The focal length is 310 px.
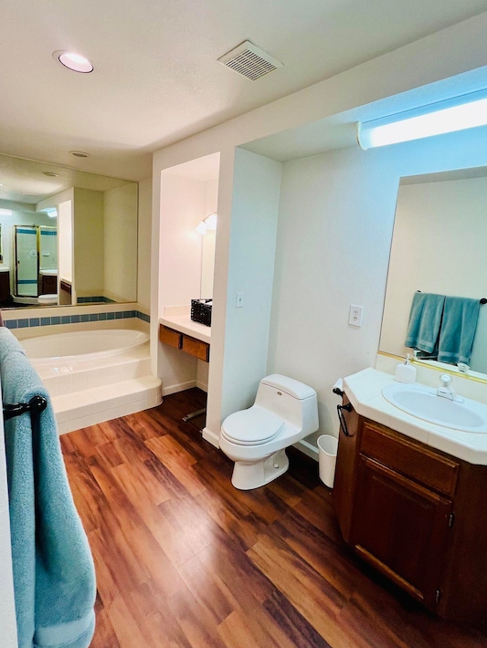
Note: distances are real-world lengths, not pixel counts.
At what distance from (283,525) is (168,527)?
0.63 meters

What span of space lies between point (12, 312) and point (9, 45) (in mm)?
2525

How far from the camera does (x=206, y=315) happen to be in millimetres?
2643

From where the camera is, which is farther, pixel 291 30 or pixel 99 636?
pixel 99 636

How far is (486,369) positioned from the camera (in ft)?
4.91

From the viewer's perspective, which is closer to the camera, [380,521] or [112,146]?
[380,521]

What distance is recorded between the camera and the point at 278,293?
95.0 inches

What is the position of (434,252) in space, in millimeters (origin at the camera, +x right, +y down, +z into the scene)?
(1026, -392, 1583)

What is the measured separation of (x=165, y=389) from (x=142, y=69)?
260 cm

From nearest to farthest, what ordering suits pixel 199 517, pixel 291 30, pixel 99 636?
pixel 291 30, pixel 99 636, pixel 199 517

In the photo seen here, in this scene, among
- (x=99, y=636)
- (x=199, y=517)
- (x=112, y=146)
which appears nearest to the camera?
(x=99, y=636)

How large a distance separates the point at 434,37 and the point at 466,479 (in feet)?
5.51

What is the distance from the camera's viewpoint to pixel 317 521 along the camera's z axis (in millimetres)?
1846

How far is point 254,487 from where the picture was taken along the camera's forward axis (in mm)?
2066

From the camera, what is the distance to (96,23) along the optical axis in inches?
44.9

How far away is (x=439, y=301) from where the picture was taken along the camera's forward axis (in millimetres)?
1600

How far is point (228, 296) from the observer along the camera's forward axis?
2150mm

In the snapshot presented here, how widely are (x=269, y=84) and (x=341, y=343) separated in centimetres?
155

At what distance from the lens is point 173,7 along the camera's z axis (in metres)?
1.04

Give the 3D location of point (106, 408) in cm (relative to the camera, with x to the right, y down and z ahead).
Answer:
(-116, 70, 273)

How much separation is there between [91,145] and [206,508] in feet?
9.52

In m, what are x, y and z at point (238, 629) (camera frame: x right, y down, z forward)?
(-0.01, 1.22, 1.35)
